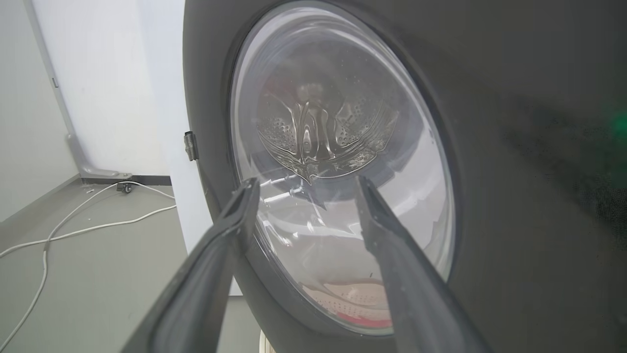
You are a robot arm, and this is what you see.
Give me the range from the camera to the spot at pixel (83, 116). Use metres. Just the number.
0.933
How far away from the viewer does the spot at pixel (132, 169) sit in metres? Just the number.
1.053
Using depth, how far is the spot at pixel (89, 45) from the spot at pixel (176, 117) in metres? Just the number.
0.795
